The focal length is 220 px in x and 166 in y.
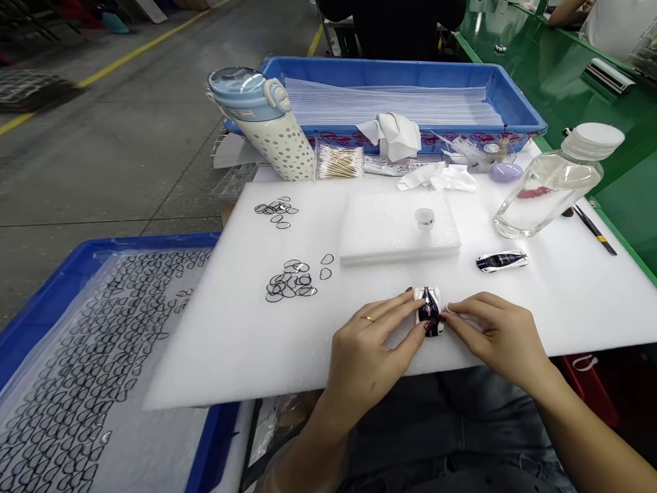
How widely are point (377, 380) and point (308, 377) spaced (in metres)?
0.091

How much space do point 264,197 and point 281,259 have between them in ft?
0.508

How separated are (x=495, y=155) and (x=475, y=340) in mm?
417

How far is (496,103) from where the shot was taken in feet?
1.394

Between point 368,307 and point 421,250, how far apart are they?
0.340ft

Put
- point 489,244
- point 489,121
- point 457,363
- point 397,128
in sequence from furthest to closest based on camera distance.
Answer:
point 489,121 → point 397,128 → point 489,244 → point 457,363

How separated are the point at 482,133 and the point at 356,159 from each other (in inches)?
9.35

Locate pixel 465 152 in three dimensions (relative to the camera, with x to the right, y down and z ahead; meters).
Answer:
(0.223, -0.220, 0.320)

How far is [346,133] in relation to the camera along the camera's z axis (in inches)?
15.50

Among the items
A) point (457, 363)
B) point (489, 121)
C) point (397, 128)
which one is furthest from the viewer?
point (489, 121)

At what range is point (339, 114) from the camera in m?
0.556

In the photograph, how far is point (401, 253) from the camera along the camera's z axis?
259 millimetres

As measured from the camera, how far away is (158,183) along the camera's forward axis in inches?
74.20

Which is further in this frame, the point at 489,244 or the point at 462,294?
the point at 489,244

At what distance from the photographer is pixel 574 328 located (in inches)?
6.30

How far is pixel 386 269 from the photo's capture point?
283 millimetres

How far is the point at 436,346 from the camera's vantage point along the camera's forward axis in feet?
0.694

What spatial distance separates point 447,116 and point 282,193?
17.39 inches

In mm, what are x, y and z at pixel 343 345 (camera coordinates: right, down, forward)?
(13, 112, 198)

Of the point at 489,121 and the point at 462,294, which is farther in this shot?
the point at 489,121

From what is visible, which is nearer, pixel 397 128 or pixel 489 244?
pixel 489 244

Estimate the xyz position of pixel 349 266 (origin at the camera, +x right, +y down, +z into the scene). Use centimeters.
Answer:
(2.7, 3.4, 29.9)

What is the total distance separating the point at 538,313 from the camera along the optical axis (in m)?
0.180
